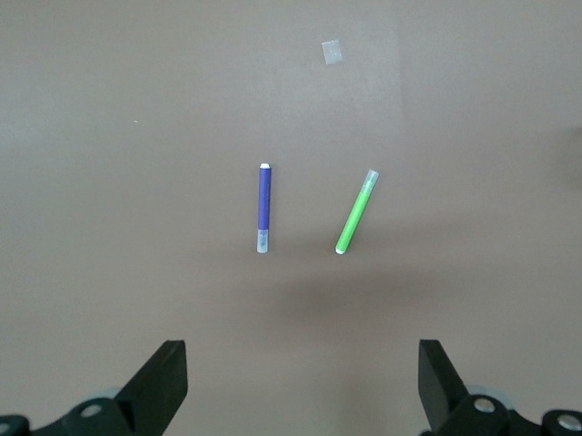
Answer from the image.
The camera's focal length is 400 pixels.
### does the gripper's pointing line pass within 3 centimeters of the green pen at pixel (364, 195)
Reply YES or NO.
NO.

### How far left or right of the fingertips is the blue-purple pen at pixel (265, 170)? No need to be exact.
Left: 8 centimeters.

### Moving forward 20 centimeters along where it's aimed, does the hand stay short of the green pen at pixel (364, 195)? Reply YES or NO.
YES.

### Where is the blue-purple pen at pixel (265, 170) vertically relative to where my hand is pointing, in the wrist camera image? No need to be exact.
Up: 7 centimeters.

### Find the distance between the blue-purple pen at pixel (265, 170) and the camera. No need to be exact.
About 57 centimeters.

